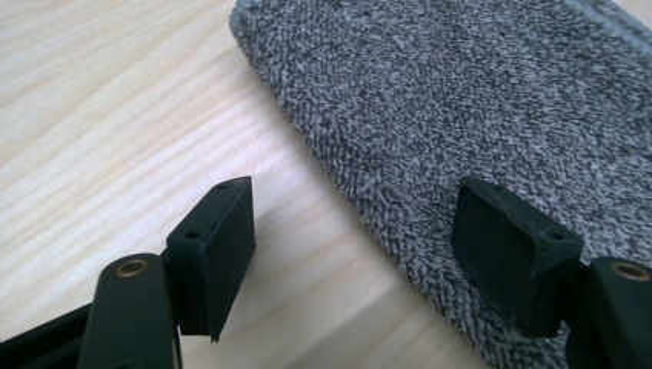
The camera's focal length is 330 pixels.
1. How much more remote from the camera is the point at (211, 83) than the point at (262, 305)?
The point at (211, 83) sits 30 millimeters further back.
2. Find out if the point at (549, 239) is farther than 44 millimeters from the camera
Return a boolean.
True
3. Please identify which of the point at (322, 93) and the point at (509, 332) is nearest the camera.
The point at (509, 332) is closer to the camera.
4. How distant is the point at (211, 83) from the point at (319, 279)?
I get 86 millimeters.
5. What's the depth of the point at (402, 169) in this frame?
Somewhere near 98 millimeters.
6. Tell me how far it is between the point at (262, 305) and the point at (322, 93).
68 millimeters or so.
7. The point at (319, 279): more than 200 millimeters from the lens or not? Return a boolean.
False
8. Give the 3D distance separating the point at (549, 239) and the point at (402, 169).
The distance is about 42 millimeters.
